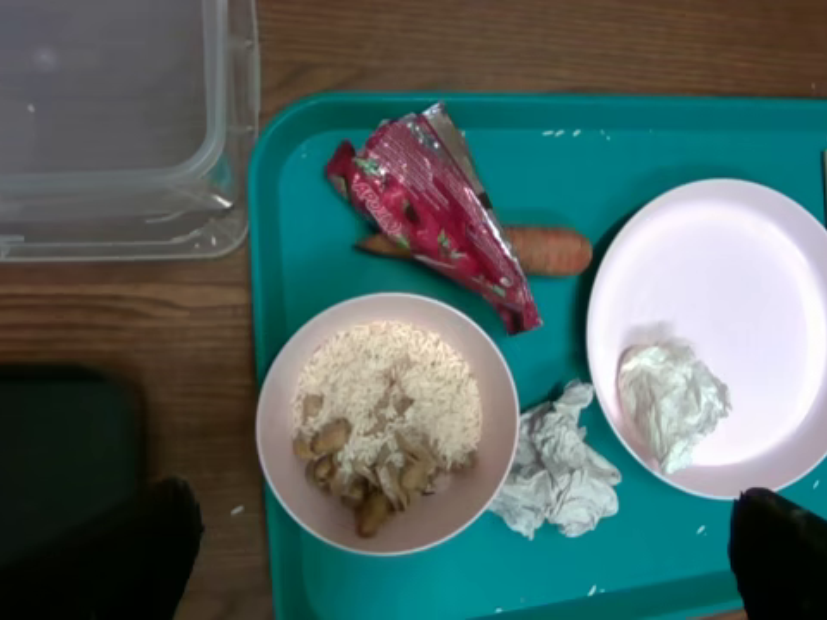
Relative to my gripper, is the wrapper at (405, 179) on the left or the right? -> Left.
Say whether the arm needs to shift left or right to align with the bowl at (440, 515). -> Left.
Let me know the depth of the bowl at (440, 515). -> 10.7 in.
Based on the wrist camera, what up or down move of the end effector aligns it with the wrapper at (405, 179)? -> 0.3 in up.
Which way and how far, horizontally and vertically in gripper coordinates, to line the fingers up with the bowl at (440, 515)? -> 0.5 in left; 5.3 in down.
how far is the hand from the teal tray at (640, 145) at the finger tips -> 11.8 in.
